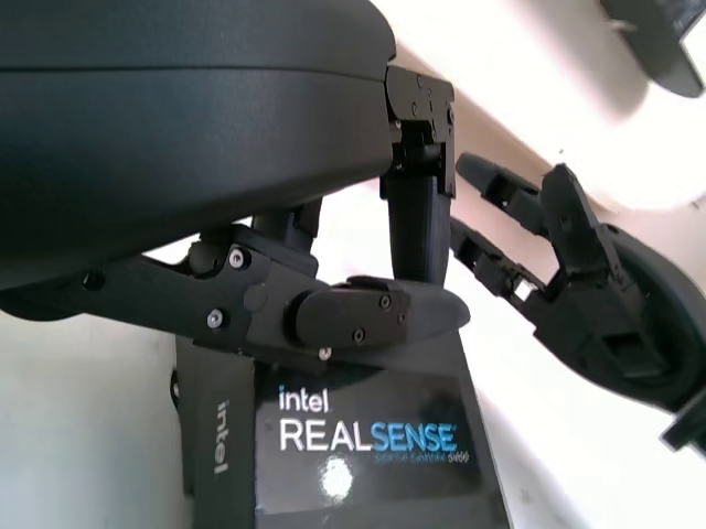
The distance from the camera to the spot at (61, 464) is 120mm.
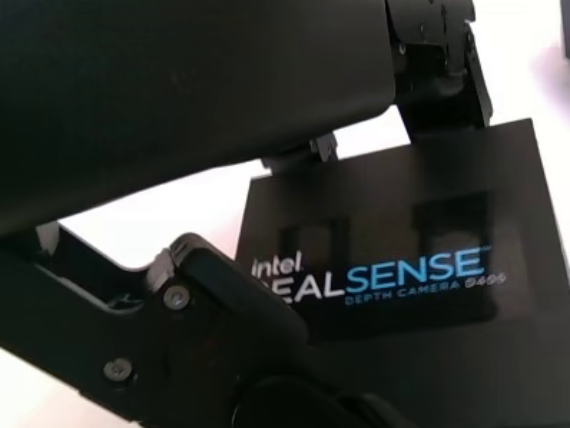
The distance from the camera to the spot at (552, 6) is 262mm.
